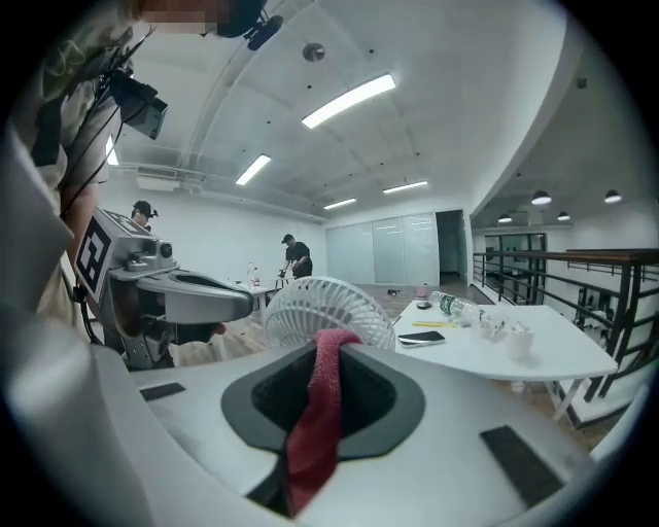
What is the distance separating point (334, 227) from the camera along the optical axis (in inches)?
236.60

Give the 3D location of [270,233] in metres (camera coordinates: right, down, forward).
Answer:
(-1.845, -0.877, 4.706)

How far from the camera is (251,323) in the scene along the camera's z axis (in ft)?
7.742

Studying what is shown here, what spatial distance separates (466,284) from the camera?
11.504 feet

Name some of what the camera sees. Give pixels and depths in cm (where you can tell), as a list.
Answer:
- red cloth [313, 413]
- fan [326, 313]: 11.7 cm

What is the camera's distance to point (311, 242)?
5.907 meters

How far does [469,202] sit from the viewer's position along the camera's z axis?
3254 millimetres

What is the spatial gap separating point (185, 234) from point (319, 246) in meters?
4.494

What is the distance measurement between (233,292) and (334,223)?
6.084 metres

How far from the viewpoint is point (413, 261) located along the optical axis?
444.2 centimetres

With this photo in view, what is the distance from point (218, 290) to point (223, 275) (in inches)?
174.38

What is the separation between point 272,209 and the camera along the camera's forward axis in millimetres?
4769

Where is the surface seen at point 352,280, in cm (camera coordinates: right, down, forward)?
(89.4, 73.1, 566.3)

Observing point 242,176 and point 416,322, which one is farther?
point 242,176

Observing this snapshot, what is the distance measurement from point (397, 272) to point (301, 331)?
5.131 metres

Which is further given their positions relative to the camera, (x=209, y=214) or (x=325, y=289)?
(x=209, y=214)

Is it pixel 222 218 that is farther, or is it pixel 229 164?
pixel 222 218

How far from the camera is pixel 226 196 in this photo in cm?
335.7
